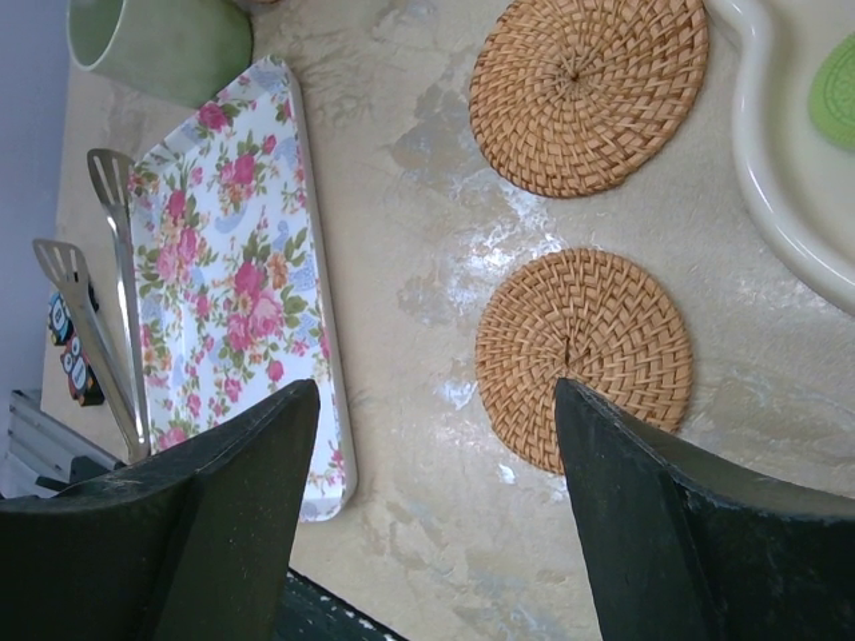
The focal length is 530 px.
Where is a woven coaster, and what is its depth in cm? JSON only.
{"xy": [580, 314], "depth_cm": 22.8}
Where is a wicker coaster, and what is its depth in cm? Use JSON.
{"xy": [585, 86], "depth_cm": 22.8}
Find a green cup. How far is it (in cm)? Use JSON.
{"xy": [177, 50], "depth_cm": 33.6}
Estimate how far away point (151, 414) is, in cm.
42.0
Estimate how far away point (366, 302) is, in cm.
30.7
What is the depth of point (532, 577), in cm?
24.4
